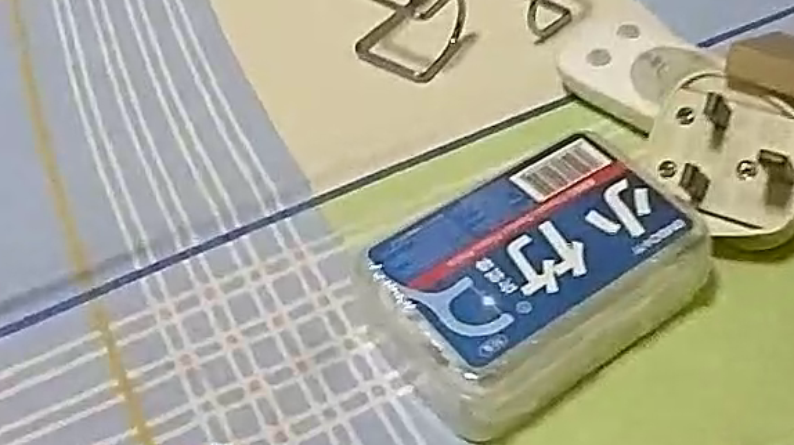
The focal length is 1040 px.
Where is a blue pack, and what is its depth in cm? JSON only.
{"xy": [538, 279], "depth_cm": 26.0}
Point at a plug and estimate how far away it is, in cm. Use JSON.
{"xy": [735, 167], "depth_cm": 29.4}
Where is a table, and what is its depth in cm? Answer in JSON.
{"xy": [8, 217], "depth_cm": 31.0}
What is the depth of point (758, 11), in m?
0.388
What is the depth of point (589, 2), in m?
0.389
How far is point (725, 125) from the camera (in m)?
0.297
